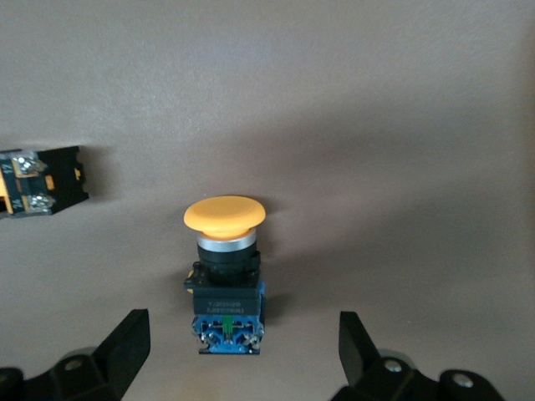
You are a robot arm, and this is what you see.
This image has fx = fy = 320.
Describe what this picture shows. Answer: Two black gripper fingers reach in from the bottom edge towards a push button with a yellow mushroom-shaped cap and a black and blue body, lying on a plain grey surface with part of another dark component at the left edge.
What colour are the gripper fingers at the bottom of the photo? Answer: The gripper fingers are black.
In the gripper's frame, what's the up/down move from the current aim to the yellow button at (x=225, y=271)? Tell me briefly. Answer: About 2.7 cm up.
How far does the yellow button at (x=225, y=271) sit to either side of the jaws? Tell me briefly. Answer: Looks like 1.1 cm left.
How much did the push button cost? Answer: The photo doesn't show its price, so I can't tell.
